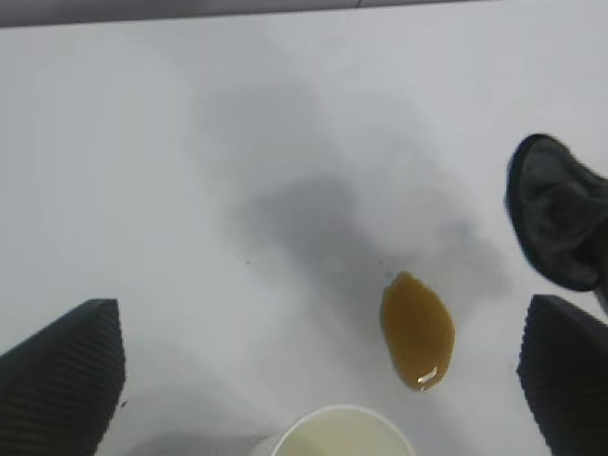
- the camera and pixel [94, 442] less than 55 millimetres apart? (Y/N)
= N
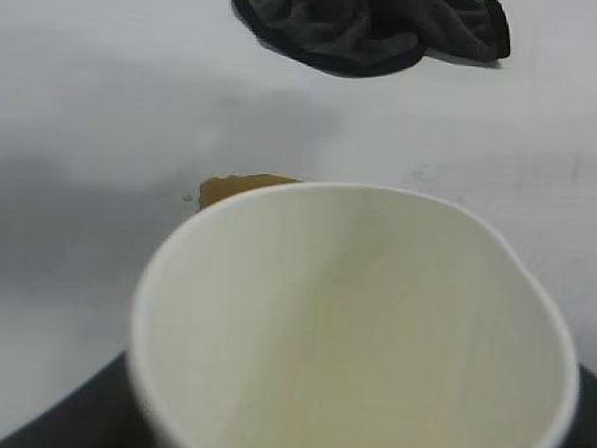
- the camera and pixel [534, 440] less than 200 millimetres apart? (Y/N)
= Y
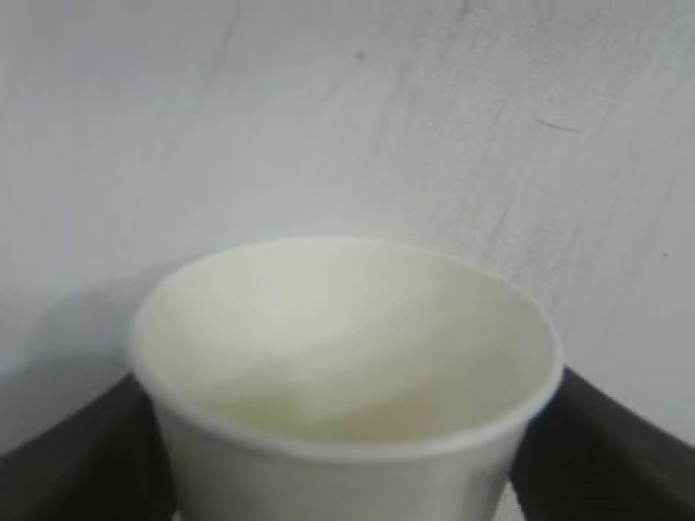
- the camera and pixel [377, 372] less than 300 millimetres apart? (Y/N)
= Y
